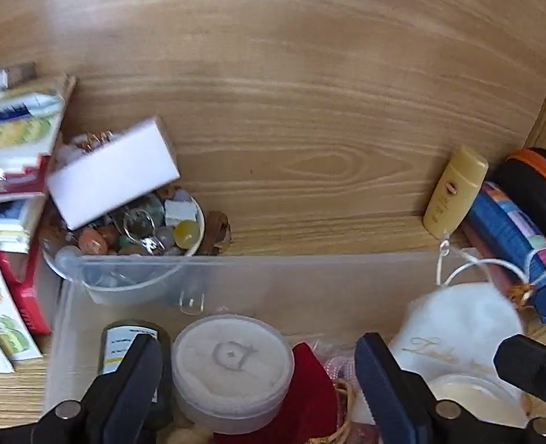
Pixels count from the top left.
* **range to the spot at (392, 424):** 7.6 cm
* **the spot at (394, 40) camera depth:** 25.0 cm
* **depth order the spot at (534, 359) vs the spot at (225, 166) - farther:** the spot at (225, 166)
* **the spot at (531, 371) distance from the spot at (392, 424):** 7.0 cm
